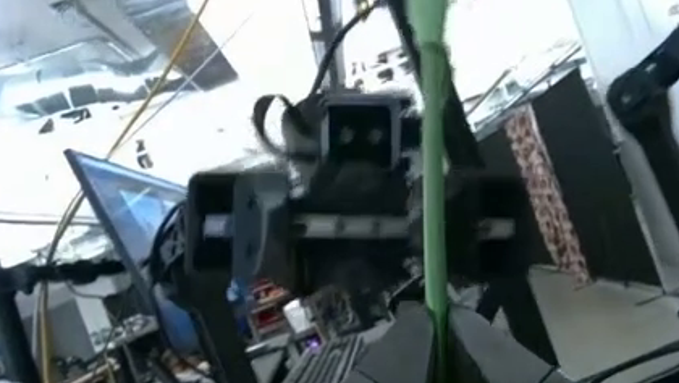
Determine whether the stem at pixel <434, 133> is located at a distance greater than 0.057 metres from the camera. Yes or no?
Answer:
Yes.
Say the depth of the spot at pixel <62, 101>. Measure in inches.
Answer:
Approximately 163.5 inches.
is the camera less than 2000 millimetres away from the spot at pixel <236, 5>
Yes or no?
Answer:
No.
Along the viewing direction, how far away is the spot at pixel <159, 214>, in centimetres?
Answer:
Roughly 121.6 centimetres.
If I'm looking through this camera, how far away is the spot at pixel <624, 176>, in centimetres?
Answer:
Close to 375.2 centimetres.
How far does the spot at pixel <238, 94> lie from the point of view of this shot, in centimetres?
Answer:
Roughly 461.3 centimetres from the viewpoint.
